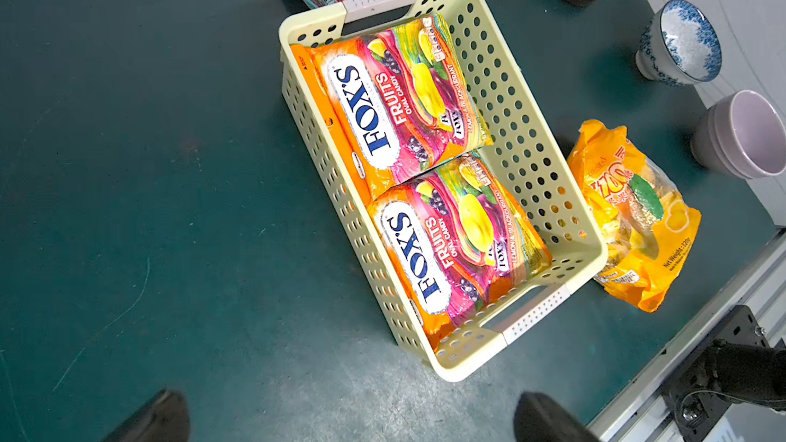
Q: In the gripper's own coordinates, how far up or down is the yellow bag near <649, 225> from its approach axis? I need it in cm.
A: down: 10.1 centimetres
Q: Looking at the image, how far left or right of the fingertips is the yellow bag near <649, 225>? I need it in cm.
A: right: 32.6 centimetres
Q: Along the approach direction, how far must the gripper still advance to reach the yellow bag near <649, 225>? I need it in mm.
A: 279 millimetres
